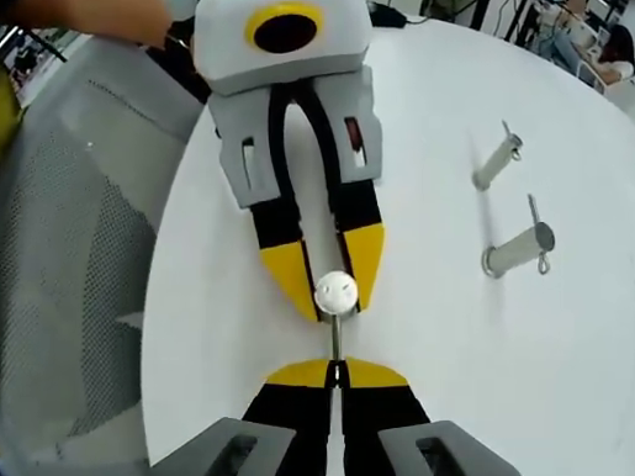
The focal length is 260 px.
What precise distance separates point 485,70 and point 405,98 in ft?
0.575

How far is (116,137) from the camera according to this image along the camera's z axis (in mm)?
207

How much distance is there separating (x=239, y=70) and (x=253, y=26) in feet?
0.065

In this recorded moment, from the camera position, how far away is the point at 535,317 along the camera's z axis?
6.00 inches

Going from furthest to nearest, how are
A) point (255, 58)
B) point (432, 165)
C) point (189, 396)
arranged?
point (432, 165) > point (189, 396) > point (255, 58)

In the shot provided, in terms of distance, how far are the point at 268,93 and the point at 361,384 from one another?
13.2 centimetres

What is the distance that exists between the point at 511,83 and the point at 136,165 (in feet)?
1.673

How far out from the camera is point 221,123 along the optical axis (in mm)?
114

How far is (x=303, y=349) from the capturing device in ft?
0.532

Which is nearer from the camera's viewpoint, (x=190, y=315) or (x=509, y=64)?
(x=190, y=315)

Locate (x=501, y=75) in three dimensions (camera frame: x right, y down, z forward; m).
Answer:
(0.265, -0.243, 0.257)

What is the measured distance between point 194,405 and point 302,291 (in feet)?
0.424

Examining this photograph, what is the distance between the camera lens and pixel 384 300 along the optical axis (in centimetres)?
17.0

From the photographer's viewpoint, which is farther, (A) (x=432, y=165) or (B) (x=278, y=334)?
(A) (x=432, y=165)

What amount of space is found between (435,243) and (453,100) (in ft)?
0.584

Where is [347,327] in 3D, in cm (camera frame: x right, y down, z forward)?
(1.9, 5.9, 16.5)

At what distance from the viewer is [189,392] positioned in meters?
0.153

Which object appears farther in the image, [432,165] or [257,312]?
[432,165]

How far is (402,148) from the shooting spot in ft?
0.694

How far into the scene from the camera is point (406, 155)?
0.685 ft

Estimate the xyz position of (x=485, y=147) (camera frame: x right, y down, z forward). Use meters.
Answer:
(0.165, -0.092, 0.210)

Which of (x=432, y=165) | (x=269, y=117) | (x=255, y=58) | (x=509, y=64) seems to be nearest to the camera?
(x=255, y=58)

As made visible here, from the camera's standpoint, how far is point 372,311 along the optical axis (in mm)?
168
